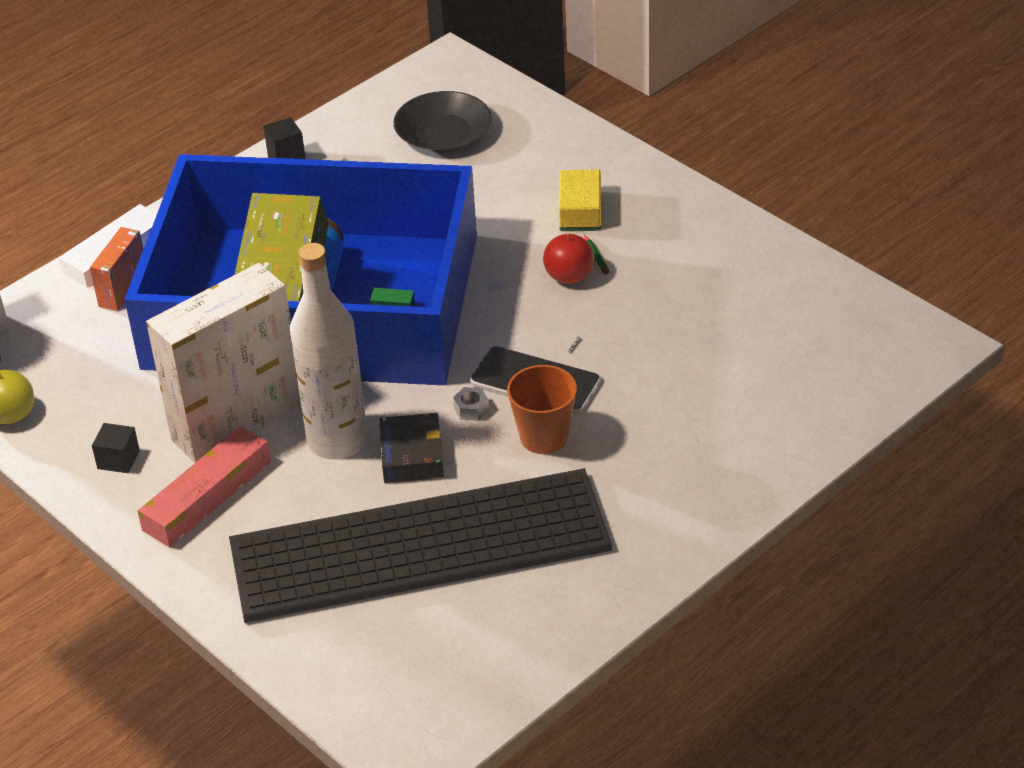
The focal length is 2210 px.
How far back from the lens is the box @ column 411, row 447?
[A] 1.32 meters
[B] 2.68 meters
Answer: [B] 2.68 meters
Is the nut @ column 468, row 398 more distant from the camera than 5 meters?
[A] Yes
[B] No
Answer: [B] No
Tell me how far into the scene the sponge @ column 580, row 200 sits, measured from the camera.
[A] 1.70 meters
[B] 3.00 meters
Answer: [B] 3.00 meters
